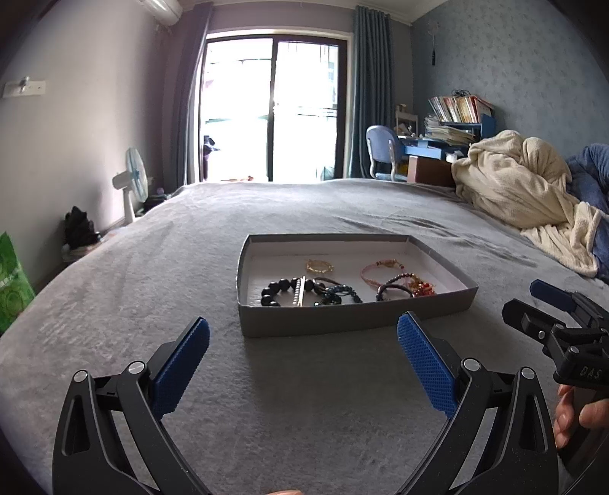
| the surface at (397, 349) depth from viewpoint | 0.20 metres. |
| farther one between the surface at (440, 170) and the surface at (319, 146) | The surface at (319, 146). |
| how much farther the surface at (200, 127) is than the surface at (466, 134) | 1.12 metres. |
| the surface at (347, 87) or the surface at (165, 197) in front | The surface at (165, 197). |
